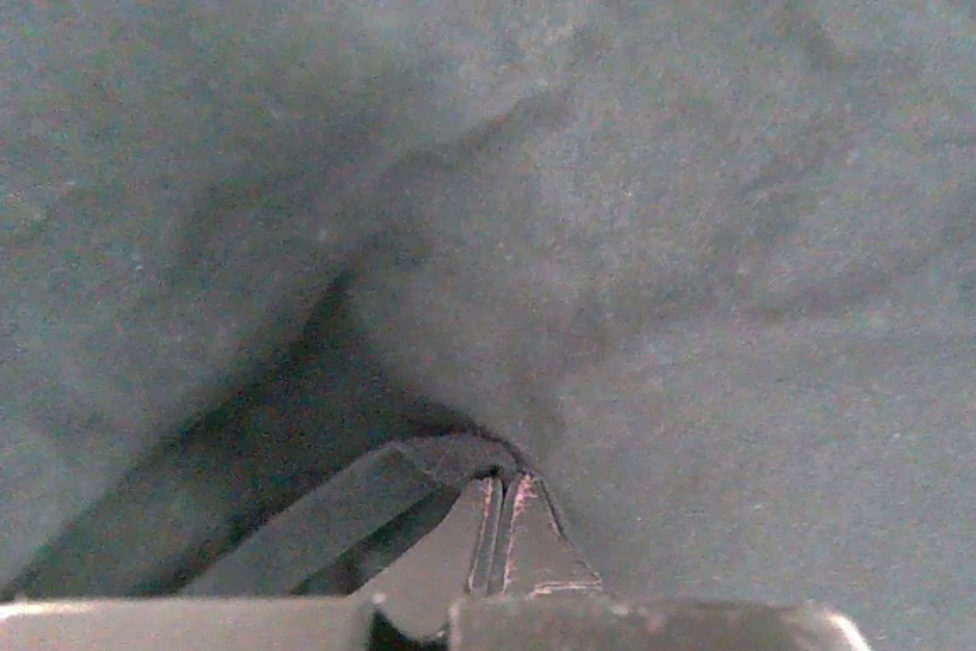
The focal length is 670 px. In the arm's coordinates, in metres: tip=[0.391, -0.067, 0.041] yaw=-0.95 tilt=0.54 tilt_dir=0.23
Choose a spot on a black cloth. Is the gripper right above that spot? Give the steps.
Black cloth: at (743, 259)
Going straight down, the gripper lands at: (493, 452)
Offset right in the picture ~ 0.063 m
Offset up in the picture ~ 0.045 m
Picture right, in the arm's axes = (cos(yaw), sin(yaw)) = (cos(-0.95), sin(-0.95)) = (0.582, -0.813)
Picture up, in the arm's axes = (-sin(yaw), cos(yaw)) = (0.813, 0.582)
Move = offset right * picture right + offset up * picture up = 0.063 * (0.582, -0.813) + 0.045 * (0.813, 0.582) = (0.073, -0.025) m
Target = tip + move = (0.391, -0.067) + (0.073, -0.025) = (0.464, -0.092) m
Length of the move = sqrt(0.073**2 + (-0.025)**2) = 0.077 m
Lined up (within 0.02 m)? 0.077 >= 0.02, so no
